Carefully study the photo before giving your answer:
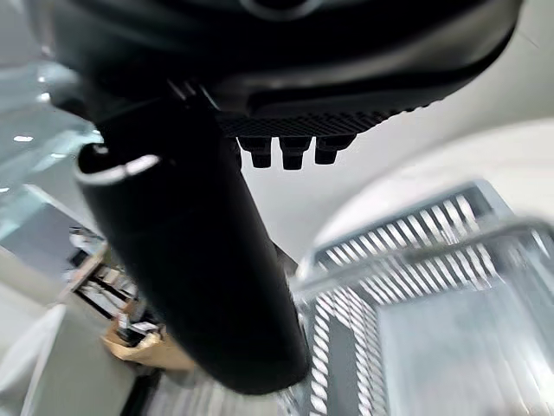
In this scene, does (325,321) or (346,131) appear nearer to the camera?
(346,131)

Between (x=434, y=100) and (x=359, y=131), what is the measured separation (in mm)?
21

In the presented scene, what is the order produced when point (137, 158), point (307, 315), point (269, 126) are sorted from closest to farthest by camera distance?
point (137, 158), point (269, 126), point (307, 315)

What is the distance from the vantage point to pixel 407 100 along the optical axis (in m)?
0.058

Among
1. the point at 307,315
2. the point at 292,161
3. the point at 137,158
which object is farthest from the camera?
the point at 307,315

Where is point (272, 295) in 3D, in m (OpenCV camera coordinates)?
(-0.001, 0.019, 0.062)

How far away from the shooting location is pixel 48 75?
1.86 inches

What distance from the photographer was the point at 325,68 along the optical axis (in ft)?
0.154

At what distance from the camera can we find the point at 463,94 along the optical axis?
608mm

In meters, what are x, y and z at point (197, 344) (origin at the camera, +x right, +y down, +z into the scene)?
(-0.017, 0.028, 0.057)

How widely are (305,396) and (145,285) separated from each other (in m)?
0.281

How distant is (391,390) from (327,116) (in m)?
0.419

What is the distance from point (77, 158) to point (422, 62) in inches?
2.64

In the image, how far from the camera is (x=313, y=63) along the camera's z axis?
0.046 m

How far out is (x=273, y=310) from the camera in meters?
0.062

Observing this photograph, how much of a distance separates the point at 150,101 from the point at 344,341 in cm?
36.8

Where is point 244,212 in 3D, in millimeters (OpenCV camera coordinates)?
(-7, -1, 57)

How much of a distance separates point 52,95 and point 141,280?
39mm

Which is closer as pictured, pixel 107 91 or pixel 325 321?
pixel 107 91

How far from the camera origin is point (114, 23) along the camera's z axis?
40 millimetres

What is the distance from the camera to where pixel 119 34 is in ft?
0.135

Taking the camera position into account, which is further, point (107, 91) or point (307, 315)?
point (307, 315)

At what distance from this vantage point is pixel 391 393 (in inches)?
13.88
